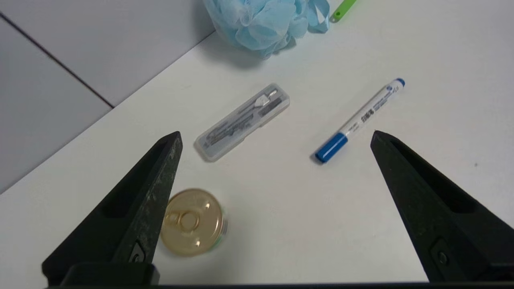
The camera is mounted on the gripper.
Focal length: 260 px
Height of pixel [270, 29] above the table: 71 millimeters
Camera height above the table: 296 millimeters
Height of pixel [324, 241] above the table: 0 millimeters
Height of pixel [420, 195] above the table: 203 millimeters
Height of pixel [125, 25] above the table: 92 millimeters
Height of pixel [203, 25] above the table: 23 millimeters
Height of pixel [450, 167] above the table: 0 millimeters
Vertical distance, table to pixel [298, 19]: 48 millimeters
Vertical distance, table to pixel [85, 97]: 45 millimeters
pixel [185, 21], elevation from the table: 46 millimeters
